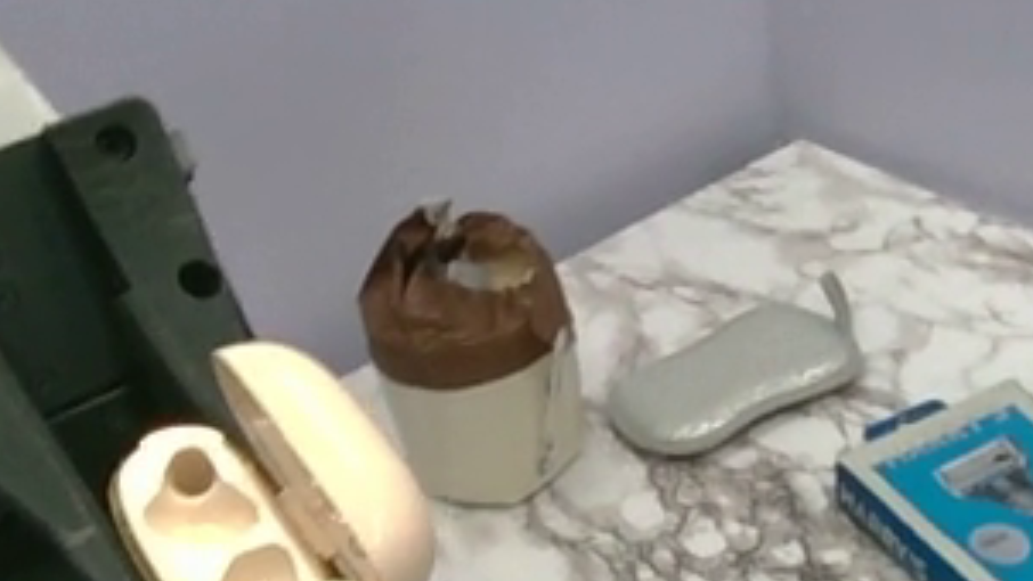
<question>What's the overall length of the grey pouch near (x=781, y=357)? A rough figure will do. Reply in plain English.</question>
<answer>162 mm, roughly.</answer>
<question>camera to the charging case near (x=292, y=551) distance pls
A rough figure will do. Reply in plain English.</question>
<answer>196 mm.</answer>
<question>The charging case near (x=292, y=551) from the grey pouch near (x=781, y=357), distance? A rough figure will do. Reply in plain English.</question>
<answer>Looks like 634 mm.</answer>
